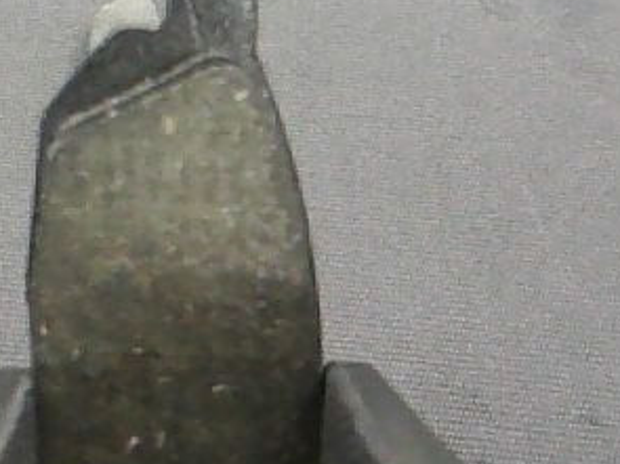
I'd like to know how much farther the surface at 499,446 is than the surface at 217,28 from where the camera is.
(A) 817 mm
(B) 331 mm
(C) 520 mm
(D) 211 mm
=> (D) 211 mm
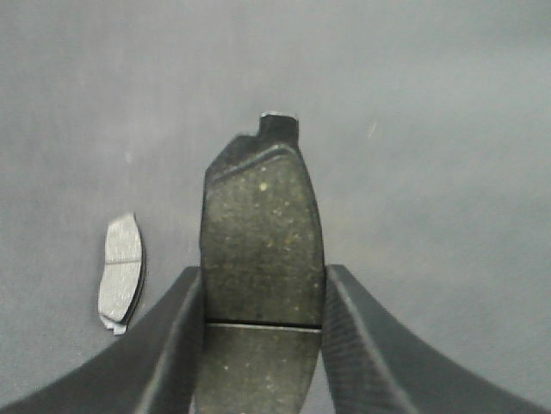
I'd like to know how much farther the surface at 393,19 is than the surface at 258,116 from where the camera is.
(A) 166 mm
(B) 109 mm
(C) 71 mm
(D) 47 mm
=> (B) 109 mm
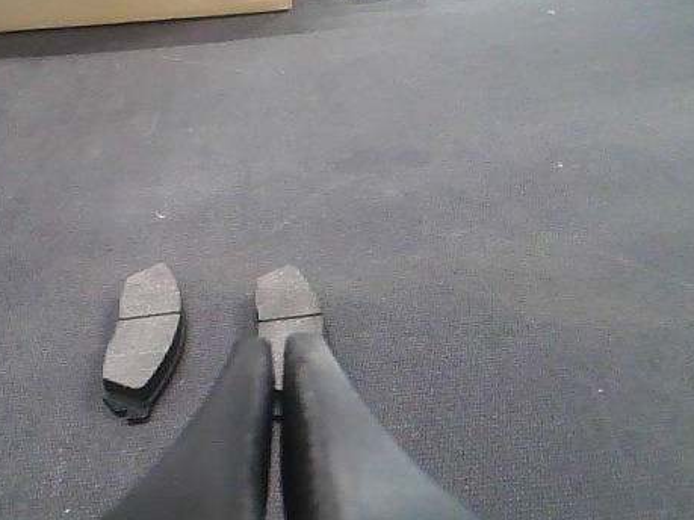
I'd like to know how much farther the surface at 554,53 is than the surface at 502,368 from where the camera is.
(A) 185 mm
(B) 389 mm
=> (B) 389 mm
